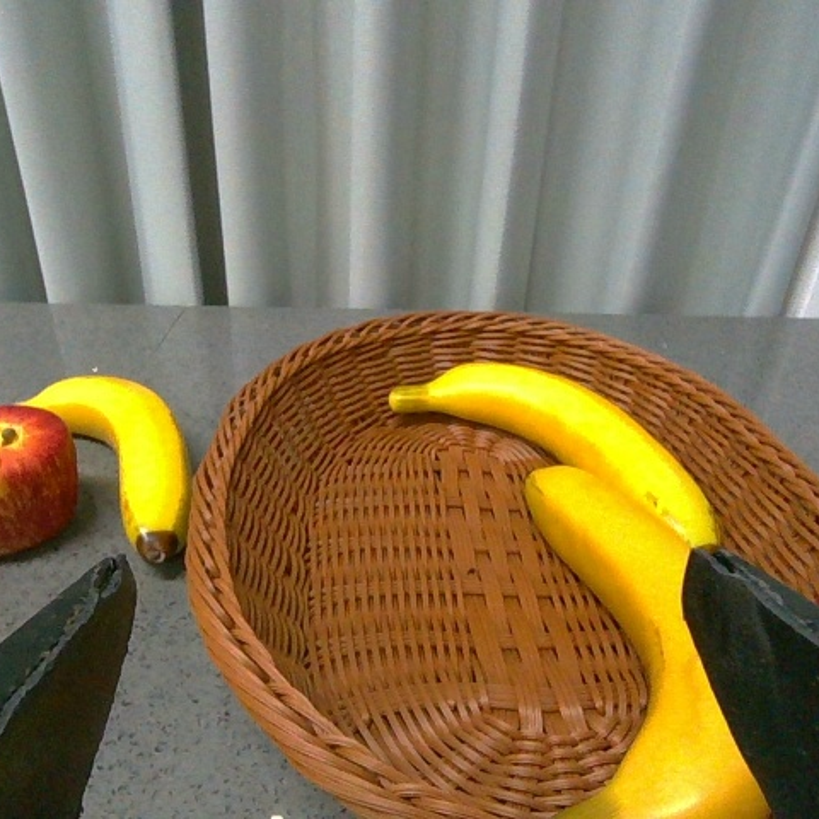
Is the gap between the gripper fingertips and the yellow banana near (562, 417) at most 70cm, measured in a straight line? yes
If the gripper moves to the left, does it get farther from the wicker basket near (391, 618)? yes
